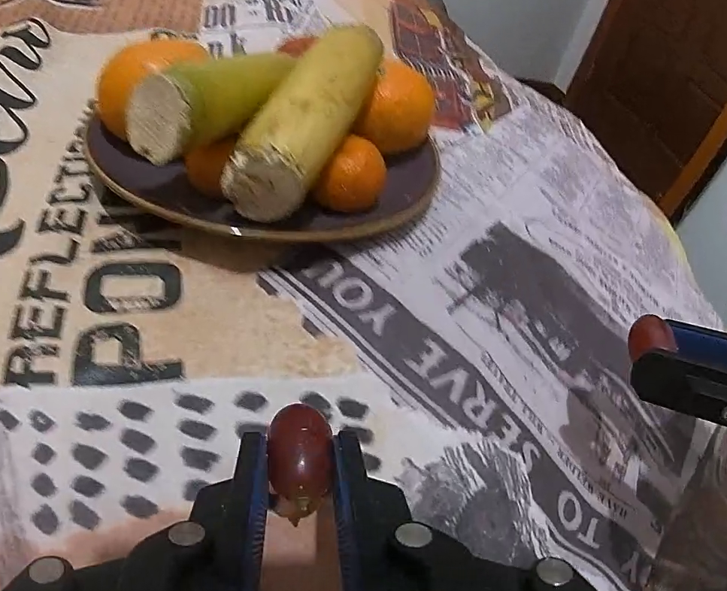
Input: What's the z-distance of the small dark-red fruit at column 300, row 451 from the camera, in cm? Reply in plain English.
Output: It's about 11.3 centimeters away.
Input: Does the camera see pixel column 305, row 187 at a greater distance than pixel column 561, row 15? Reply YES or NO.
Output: NO
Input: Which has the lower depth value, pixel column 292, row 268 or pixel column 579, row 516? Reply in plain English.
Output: Pixel column 579, row 516, I think.
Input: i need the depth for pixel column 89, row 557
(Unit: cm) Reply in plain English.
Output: Estimated at 10.0 centimeters.
